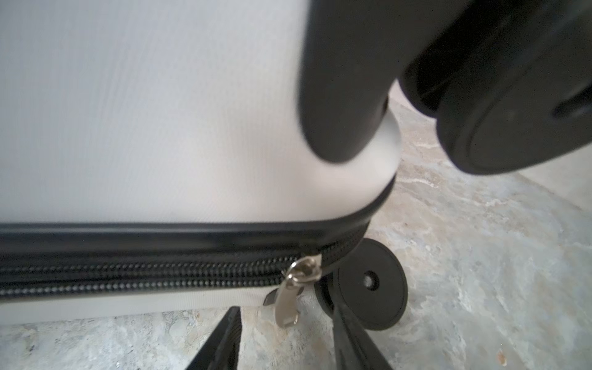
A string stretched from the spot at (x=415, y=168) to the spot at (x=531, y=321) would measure 186 mm.
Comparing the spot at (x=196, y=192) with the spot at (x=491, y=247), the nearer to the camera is the spot at (x=196, y=192).
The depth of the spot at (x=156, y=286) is 93 mm.
